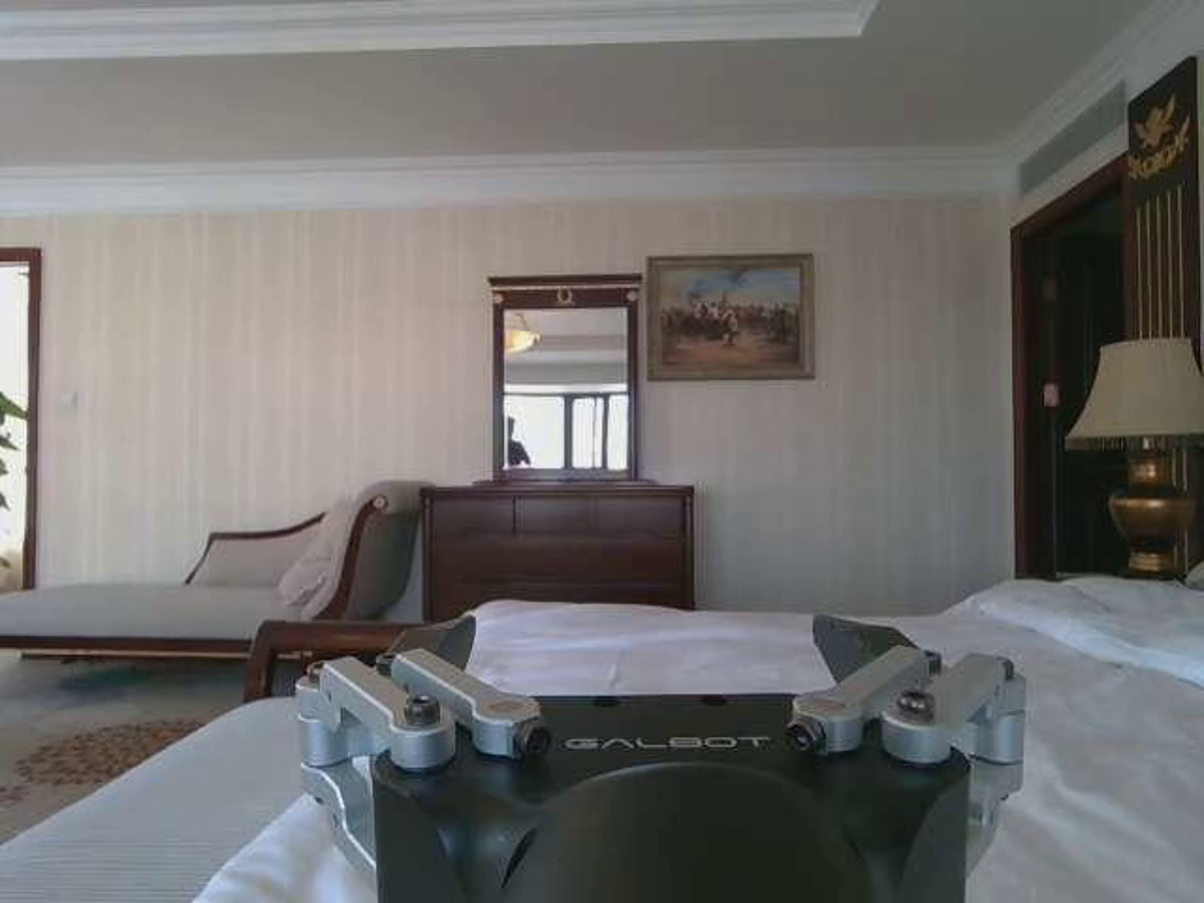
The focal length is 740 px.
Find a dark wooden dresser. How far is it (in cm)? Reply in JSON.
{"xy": [499, 540], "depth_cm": 310.3}
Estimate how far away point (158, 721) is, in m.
2.699
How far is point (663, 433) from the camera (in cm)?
356.6
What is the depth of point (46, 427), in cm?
366.4
